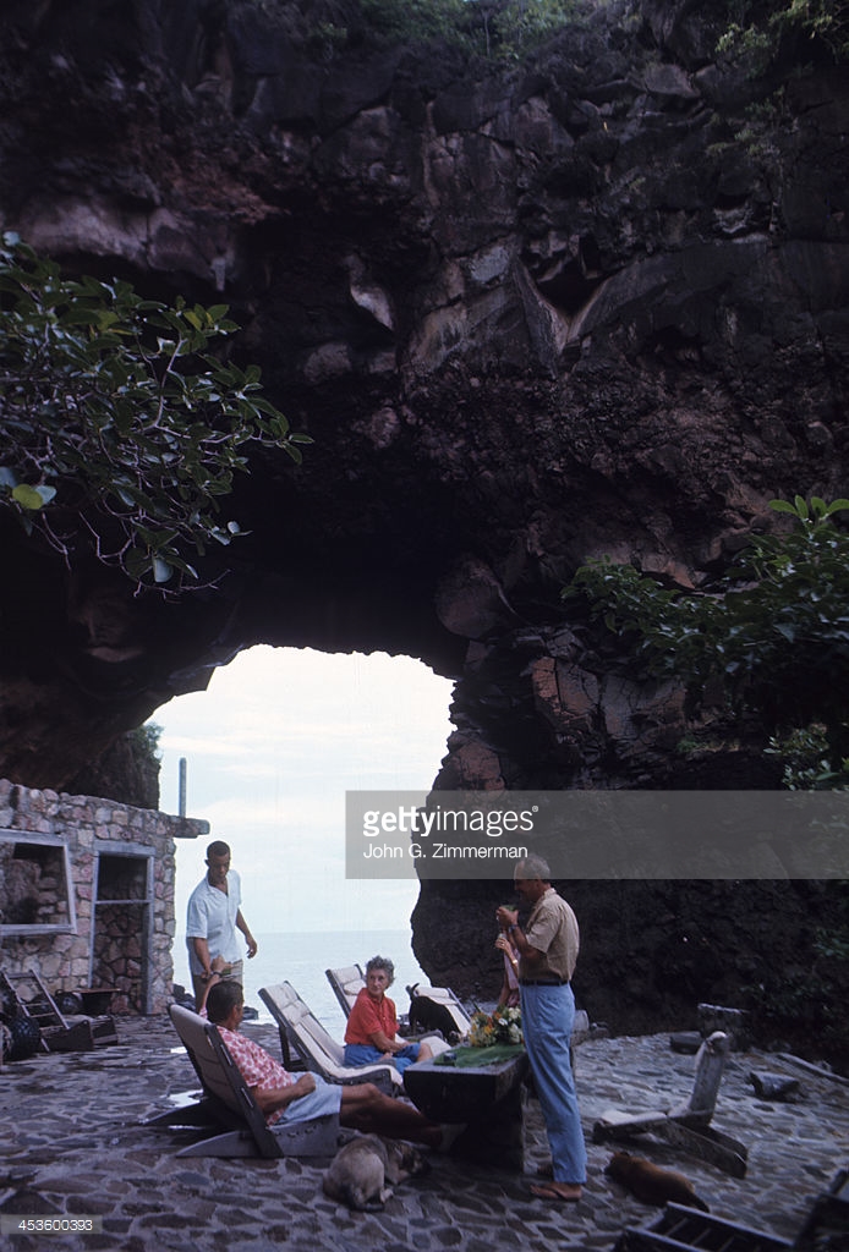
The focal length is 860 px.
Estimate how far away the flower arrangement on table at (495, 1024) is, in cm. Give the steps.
Opposite edges: (468, 1034), (522, 1034)
Physical span ≈ 35.3 cm
Apparent span = 522 − 468 = 54 px
Distance from the camera = focal length × physical span / apparent span = 860 × 35.3 / 54 = 562.2 cm
